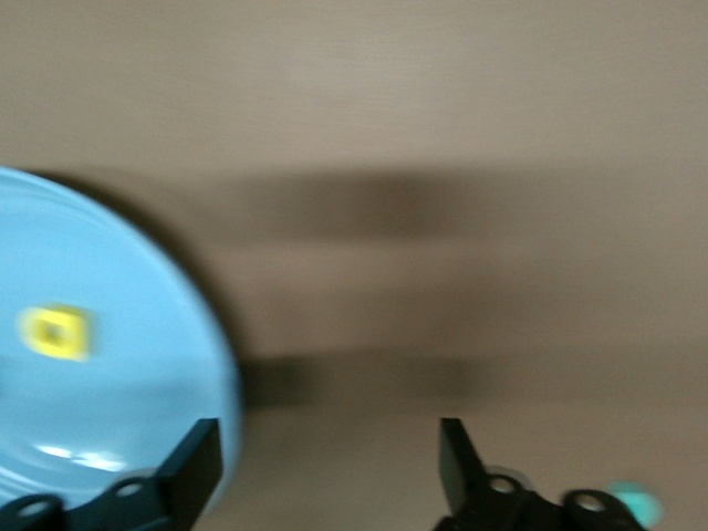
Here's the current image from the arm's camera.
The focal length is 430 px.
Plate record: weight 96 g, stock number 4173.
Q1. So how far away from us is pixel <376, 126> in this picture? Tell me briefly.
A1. Close to 6.9 inches.

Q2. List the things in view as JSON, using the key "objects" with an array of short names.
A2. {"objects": ["blue plate", "small yellow object", "black gripper fingers", "small teal object", "light brown surface"]}

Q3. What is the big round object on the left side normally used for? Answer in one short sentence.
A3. It is normally used for holding or serving food.

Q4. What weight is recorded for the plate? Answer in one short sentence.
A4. The plate's recorded weight is 96 g.

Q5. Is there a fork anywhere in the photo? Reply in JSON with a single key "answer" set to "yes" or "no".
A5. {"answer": "no"}

